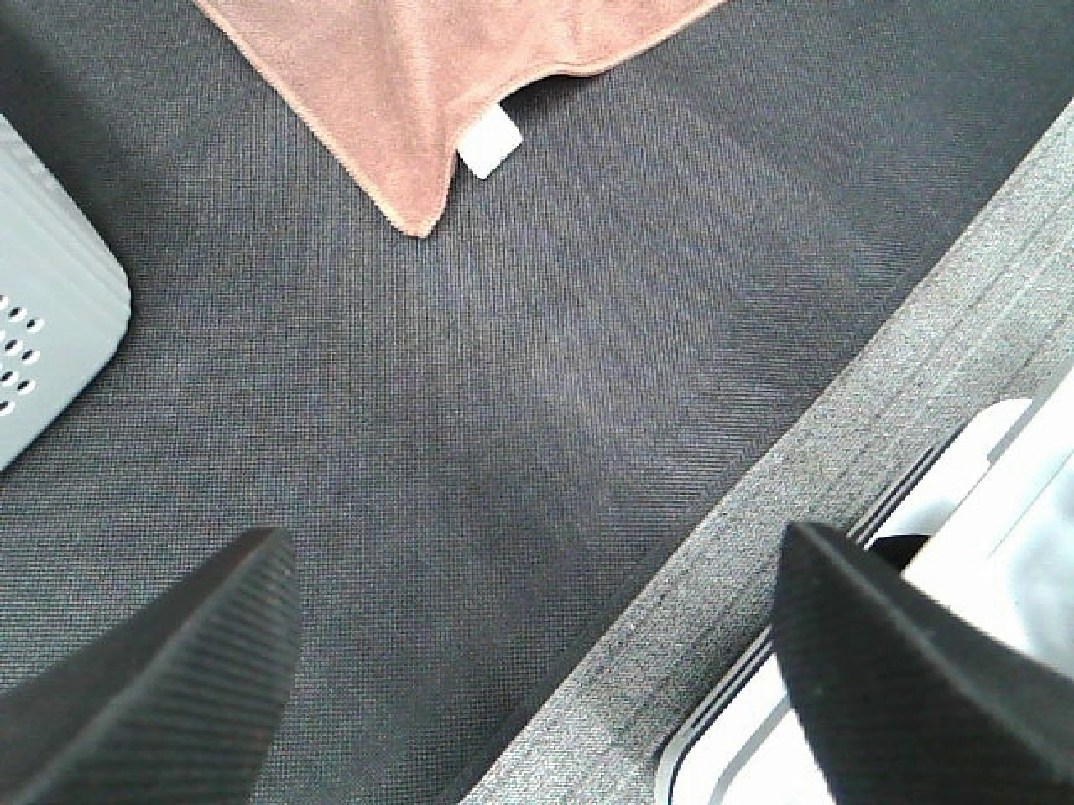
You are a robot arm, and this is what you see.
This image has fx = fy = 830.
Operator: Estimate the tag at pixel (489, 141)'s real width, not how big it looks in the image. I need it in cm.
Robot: 2.9 cm
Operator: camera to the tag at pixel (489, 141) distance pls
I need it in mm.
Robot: 376 mm
